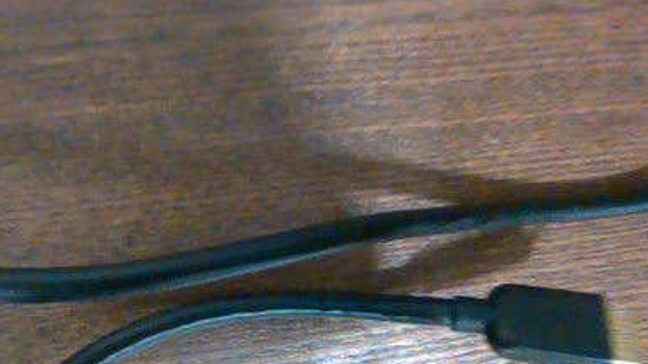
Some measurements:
The point at (139, 238) — depth? (Unit: cm) No need to be exact. Reply in plain English.

The point at (139, 238) sits about 11 cm away.

The point at (31, 79) from the point at (322, 267), distance? (Unit: cm) No need to be exact. Reply in plain English.

Best guess: 7 cm.

The point at (132, 64) or the point at (517, 108): which one is farther away from the camera? Reply in plain English.

That's the point at (517, 108).

Estimate the camera's range to the point at (353, 318). (Unit: cm) No need to be exact. Reply in plain English.

Close to 12 cm.

If I'm looking through this camera, how far away is the point at (31, 79)? (Unit: cm) No need to be exact. Reply in plain English.

That's 10 cm.

What is the true 3D distance from the point at (139, 238) to the point at (260, 187)? (Unit: cm) No need to be exact. Reply in plain English.

Close to 3 cm.

Camera-to-point at (260, 187) range? (Unit: cm) No need to be exact. Reply in plain English.

Roughly 12 cm from the viewpoint.

Please determine how far apart the point at (353, 318) and the point at (132, 64) are. (Unit: cm) No need to be exact. Reply in plain English.

About 7 cm apart.

